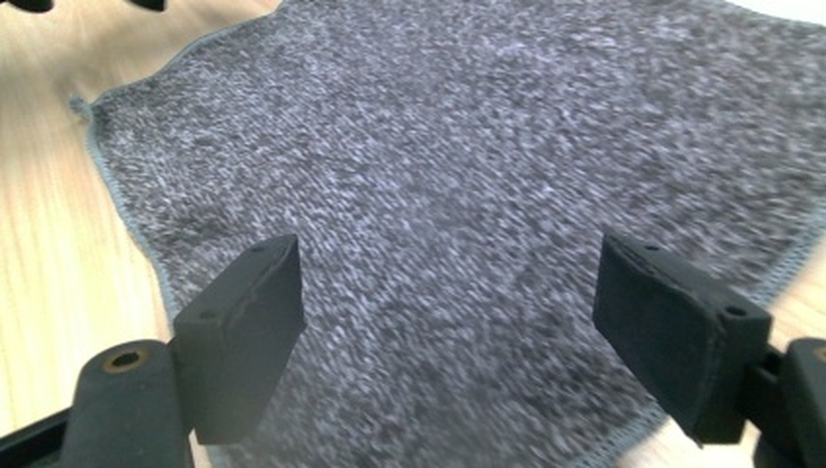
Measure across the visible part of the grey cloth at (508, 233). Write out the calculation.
Actual size ≈ 25.2 cm
Edges: (135, 233), (815, 233)
Size in the image = 815 - 135 = 680 px
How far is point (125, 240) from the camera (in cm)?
18.3
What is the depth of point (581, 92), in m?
0.183
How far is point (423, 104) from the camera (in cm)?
19.5
